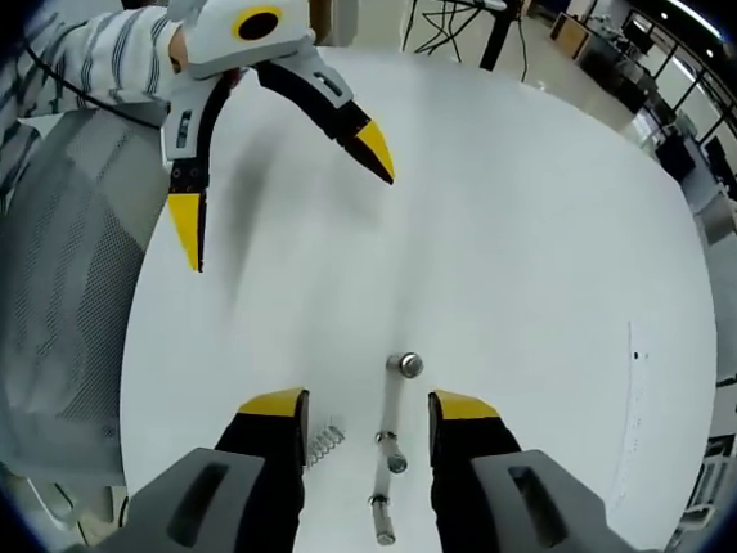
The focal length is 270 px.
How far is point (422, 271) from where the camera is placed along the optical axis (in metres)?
0.226

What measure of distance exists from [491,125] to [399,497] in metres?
0.426

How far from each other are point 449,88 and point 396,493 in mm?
488

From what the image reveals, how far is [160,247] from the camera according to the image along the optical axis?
219 millimetres

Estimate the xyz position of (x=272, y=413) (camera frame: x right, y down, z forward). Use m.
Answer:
(-0.034, 0.049, 0.084)

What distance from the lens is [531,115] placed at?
0.325m

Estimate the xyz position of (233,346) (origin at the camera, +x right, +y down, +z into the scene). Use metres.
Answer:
(-0.109, 0.057, 0.196)

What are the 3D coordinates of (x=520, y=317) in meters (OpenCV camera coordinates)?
(0.137, 0.037, 0.218)

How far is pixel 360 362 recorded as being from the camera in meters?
0.200

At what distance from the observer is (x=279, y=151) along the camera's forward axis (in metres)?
0.261

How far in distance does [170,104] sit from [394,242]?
0.207 meters

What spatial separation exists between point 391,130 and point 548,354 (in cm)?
28.6

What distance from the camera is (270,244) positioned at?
22.6cm

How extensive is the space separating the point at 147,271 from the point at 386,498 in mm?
302

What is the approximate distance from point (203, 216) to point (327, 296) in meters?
0.112

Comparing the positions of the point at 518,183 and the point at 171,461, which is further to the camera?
the point at 518,183

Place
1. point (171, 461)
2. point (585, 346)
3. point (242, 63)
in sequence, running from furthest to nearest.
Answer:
point (585, 346)
point (171, 461)
point (242, 63)

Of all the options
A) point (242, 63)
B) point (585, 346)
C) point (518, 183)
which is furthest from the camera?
point (518, 183)

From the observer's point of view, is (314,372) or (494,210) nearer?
(314,372)

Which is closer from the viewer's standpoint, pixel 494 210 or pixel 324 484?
pixel 324 484

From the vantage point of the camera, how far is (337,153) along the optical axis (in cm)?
26.2

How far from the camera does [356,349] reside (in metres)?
0.203

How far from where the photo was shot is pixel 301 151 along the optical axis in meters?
0.262
